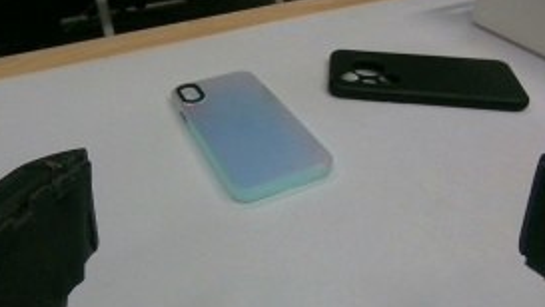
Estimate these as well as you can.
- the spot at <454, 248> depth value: 24 cm
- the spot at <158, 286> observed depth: 22 cm
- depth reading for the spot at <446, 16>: 51 cm
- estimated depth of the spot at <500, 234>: 25 cm
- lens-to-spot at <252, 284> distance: 22 cm
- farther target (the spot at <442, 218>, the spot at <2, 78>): the spot at <2, 78>
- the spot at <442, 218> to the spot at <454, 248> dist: 2 cm
